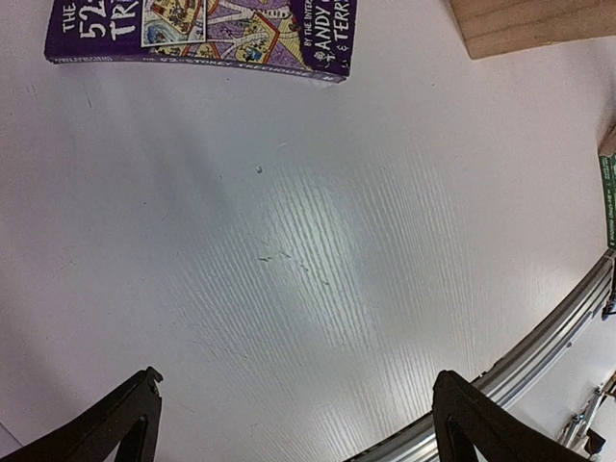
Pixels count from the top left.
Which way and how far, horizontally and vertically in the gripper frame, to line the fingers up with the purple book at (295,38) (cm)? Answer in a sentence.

The sideways and vertical offset from the gripper's axis to the purple book at (295,38) is 0.2 cm to the left and 11.5 cm up.

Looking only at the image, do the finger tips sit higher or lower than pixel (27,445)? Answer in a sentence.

The finger tips are higher in the image.

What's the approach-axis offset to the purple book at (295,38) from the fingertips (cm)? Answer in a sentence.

Along where the gripper points, the separation between its tips and the purple book at (295,38) is 15.1 cm.

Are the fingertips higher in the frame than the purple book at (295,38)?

No.

